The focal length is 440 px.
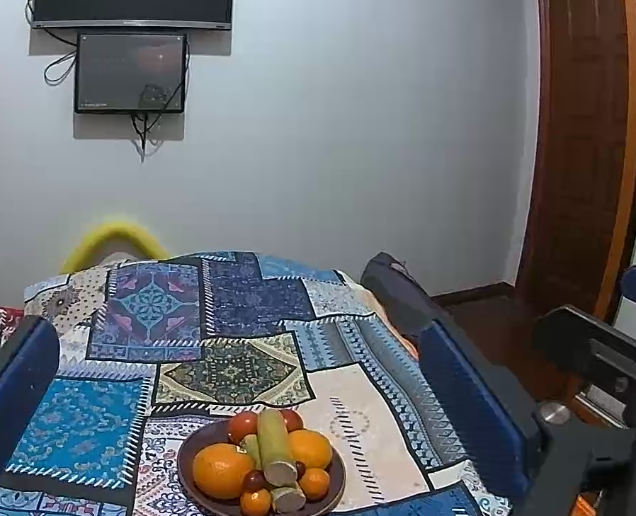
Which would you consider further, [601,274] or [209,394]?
[601,274]

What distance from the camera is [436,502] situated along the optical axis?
0.439 metres

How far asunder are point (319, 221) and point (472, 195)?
87.6 centimetres

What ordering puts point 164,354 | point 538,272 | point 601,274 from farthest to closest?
point 538,272 → point 601,274 → point 164,354

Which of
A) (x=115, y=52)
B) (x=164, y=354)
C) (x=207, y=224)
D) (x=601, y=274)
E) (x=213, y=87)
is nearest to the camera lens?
(x=164, y=354)

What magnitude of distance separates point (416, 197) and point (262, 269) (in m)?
1.237

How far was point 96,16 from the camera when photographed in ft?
3.801

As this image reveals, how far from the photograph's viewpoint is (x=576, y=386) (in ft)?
4.704

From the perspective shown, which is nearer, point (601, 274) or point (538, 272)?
point (601, 274)

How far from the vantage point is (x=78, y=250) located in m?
1.452

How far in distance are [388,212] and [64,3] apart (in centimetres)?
159.3

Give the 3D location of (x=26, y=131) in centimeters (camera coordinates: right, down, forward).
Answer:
(-103.0, -43.1, 124.9)

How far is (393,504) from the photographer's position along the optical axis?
0.438 m

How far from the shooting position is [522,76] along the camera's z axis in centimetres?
208.6

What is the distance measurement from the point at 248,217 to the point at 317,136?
0.428 m

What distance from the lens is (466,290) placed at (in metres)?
2.377

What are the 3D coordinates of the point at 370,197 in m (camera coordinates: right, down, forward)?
(0.236, -0.263, 1.906)

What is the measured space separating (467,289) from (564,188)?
2.531 ft

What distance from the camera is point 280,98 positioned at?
1.598 metres

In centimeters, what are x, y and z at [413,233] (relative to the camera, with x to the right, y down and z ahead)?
(46.2, -11.1, 207.4)

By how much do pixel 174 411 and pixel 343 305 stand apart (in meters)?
0.423

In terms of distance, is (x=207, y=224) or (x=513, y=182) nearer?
(x=207, y=224)

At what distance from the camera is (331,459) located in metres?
0.485
